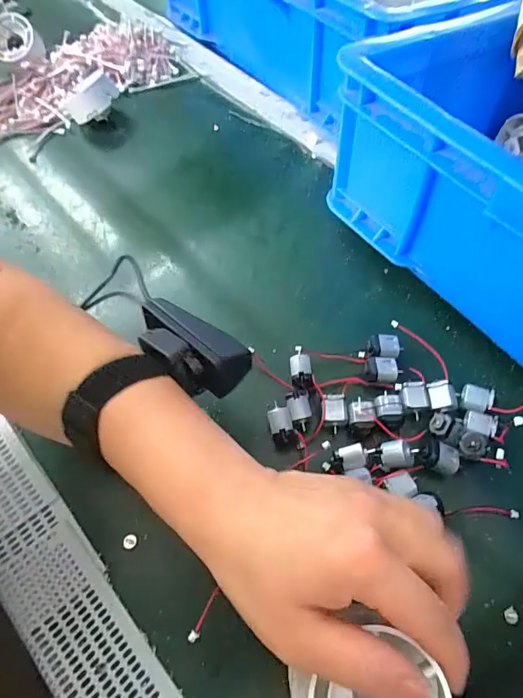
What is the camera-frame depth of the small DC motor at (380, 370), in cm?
32.6
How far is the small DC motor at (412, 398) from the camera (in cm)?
31.6
